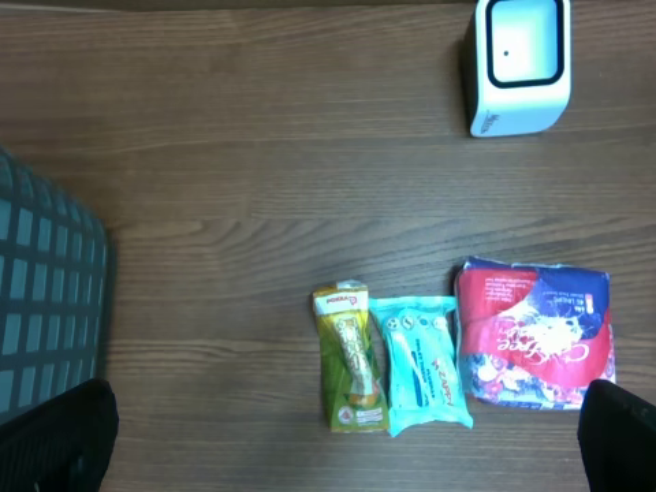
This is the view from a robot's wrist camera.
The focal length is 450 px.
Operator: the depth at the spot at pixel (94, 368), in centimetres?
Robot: about 41.2 cm
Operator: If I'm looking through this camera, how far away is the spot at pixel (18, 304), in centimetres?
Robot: about 30.3 cm
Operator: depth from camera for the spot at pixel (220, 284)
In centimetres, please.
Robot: about 46.1 cm
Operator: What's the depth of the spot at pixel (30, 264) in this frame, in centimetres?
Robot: about 31.4 cm
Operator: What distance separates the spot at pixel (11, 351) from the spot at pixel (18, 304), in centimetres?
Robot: about 3.2 cm
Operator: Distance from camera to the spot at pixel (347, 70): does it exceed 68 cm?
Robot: no
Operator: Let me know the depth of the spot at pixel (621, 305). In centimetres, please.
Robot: about 43.4 cm
